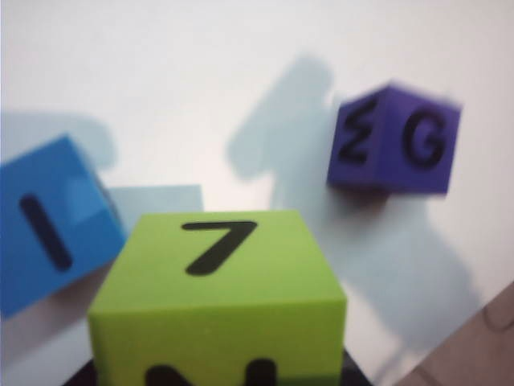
(1) If the arm adds an item to the left end of the row formed by the blue block near (61, 231) and the purple block near (395, 137), which one does it go next to, the purple block near (395, 137) or the blue block near (61, 231)?
Solution: The blue block
(2) To keep a tool well away from the blue block near (61, 231), on which side of the purple block near (395, 137) should it wait, right or left in the image?
Solution: Right
(3) Reading the picture as a north-up map, is the blue block near (61, 231) further north than the purple block near (395, 137)?
Solution: No
(4) Would a line sliding down from the top of the photo reach the blue block near (61, 231) before the purple block near (395, 137)?
Solution: No
